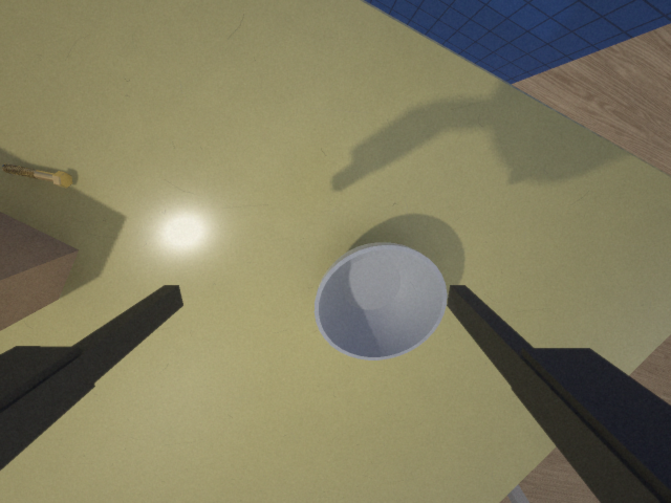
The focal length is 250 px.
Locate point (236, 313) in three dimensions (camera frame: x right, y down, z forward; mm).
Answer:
(-88, 55, 217)

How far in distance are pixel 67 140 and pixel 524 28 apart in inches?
28.54

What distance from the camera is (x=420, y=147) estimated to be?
178 mm

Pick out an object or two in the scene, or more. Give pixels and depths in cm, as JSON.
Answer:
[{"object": "bowl", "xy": [380, 301], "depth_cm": 21.8}, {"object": "bolt", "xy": [42, 175], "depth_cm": 16.2}]

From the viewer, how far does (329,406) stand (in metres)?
0.266

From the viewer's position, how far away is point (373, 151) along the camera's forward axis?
0.177 meters

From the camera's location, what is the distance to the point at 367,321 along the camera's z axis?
0.710ft

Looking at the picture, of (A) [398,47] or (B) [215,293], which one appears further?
(B) [215,293]

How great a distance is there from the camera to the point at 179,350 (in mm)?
227

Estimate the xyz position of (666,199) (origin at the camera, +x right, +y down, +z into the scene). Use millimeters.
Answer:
(277, -43, 206)

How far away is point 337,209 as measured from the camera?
0.624 feet

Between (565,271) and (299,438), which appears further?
(299,438)

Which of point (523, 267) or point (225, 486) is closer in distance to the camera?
point (523, 267)

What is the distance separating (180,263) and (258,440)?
222 millimetres

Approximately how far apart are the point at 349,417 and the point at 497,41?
30.48 inches

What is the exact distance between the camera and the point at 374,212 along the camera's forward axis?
193 millimetres

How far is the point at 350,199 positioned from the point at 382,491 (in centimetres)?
39.2

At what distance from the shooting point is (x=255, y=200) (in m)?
0.184
